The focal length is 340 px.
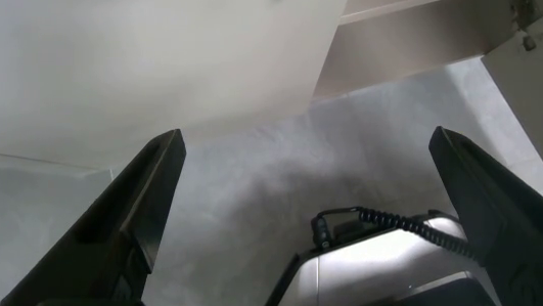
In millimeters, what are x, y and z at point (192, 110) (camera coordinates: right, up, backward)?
(-102, 56, -438)

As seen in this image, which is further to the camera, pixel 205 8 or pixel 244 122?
pixel 244 122

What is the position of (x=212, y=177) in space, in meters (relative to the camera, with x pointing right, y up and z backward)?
(-0.128, -0.054, -0.731)

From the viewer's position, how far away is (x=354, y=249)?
48.9 centimetres

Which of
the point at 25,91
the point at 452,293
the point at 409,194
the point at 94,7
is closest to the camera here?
the point at 94,7

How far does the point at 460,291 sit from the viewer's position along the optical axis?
1.574 feet

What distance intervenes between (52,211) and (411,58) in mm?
668

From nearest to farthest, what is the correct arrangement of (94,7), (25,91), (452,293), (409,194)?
(94,7) < (25,91) < (452,293) < (409,194)

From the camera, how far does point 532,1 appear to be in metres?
0.505

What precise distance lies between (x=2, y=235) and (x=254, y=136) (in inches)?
18.15

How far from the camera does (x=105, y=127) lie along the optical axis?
407 millimetres

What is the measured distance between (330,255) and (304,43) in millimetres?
308

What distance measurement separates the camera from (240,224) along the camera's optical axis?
727mm

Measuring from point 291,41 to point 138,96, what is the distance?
168 millimetres

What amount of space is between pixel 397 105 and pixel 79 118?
637 mm

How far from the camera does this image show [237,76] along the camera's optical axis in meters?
0.373

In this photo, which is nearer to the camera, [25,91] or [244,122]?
[25,91]

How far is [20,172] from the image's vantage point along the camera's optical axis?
18.33 inches

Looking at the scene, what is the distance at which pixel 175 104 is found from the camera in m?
0.403

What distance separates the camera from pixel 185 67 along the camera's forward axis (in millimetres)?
315

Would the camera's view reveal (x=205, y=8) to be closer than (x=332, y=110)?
Yes

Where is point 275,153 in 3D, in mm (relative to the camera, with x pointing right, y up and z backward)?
(10, 0, -740)

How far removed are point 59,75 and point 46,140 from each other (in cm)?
16.2
